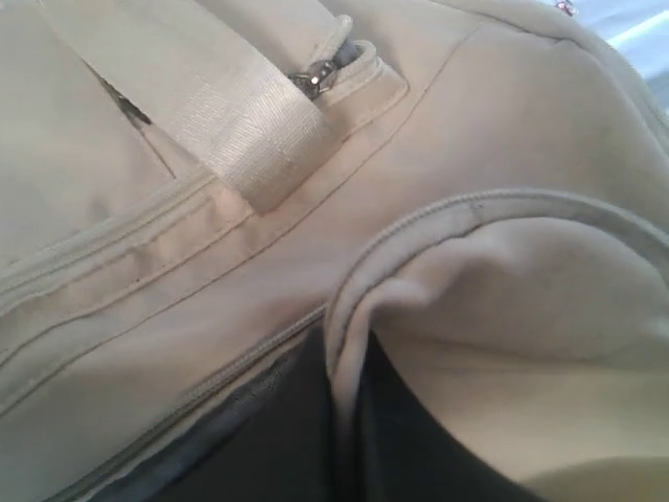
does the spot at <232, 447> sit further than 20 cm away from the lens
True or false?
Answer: False
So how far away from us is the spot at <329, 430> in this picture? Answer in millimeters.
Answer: Around 83 mm
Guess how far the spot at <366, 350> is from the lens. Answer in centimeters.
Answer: Around 10.1 cm
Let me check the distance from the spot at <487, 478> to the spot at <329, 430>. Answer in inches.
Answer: Around 1.1 in
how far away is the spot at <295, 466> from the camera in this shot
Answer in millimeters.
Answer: Around 66 mm
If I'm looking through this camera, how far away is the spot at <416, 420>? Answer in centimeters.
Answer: Around 7.8 cm
